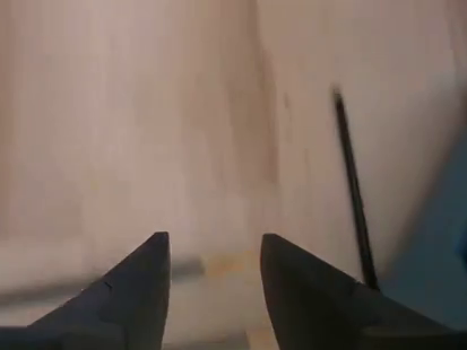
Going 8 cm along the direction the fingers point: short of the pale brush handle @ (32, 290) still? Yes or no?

No.

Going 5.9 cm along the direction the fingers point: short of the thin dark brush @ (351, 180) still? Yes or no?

Yes.

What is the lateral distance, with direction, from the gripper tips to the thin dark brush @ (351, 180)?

Right: 2.9 in.

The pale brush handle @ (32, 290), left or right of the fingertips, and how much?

Left: 3.1 in.

